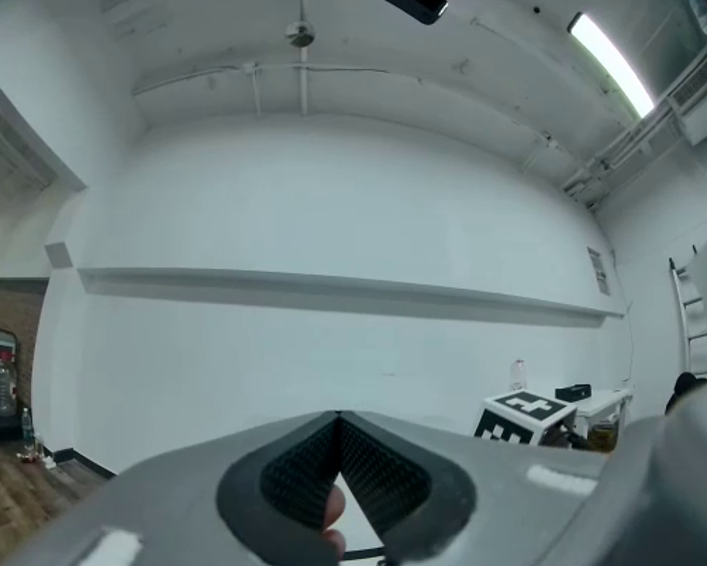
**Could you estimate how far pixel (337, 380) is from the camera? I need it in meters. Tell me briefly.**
The camera sees pixel (337, 380) at a depth of 1.03 m.

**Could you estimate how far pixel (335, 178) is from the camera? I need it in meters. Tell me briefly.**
The camera sees pixel (335, 178) at a depth of 1.31 m.

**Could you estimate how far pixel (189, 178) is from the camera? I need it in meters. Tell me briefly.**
The camera sees pixel (189, 178) at a depth of 1.15 m.

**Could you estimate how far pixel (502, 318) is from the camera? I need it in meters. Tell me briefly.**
The camera sees pixel (502, 318) at a depth of 1.33 m.

